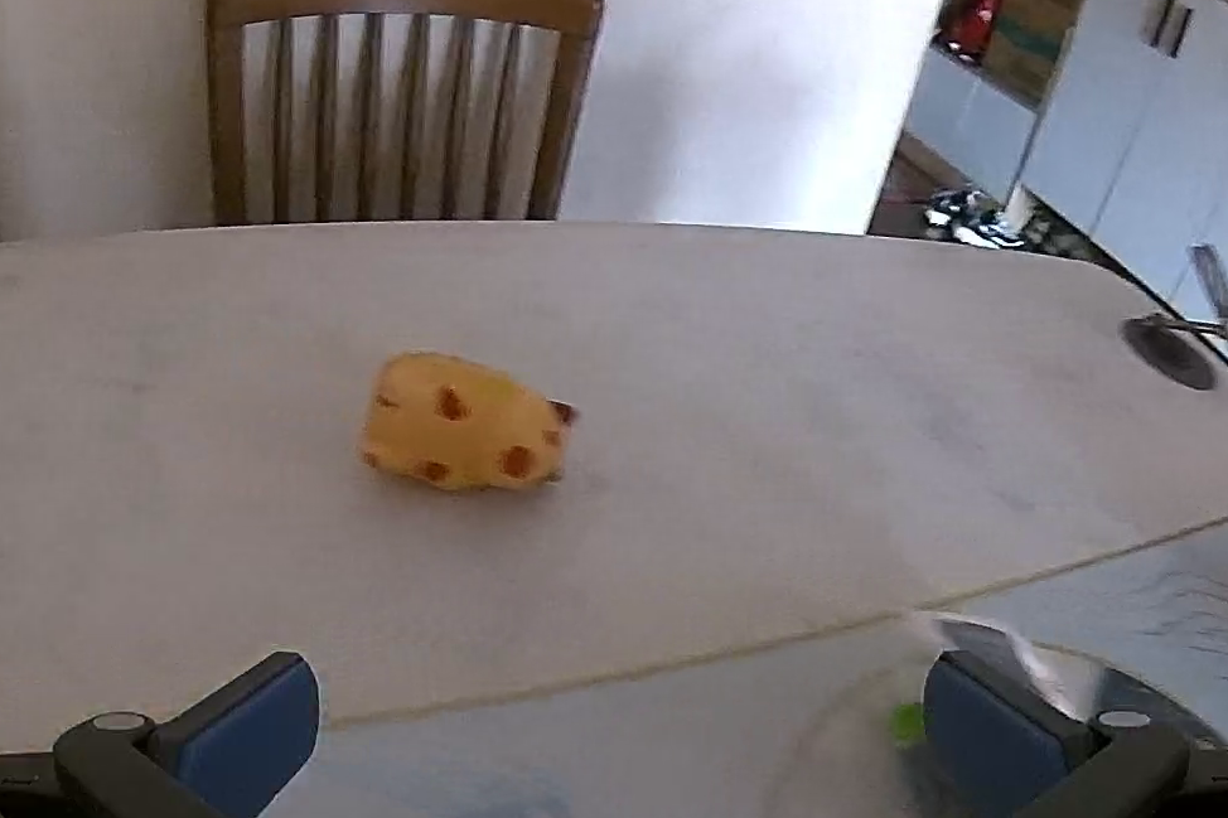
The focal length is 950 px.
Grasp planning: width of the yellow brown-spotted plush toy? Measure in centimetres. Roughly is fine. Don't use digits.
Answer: Five centimetres.
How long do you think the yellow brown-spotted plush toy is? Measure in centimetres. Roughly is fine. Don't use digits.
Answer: Seven centimetres.
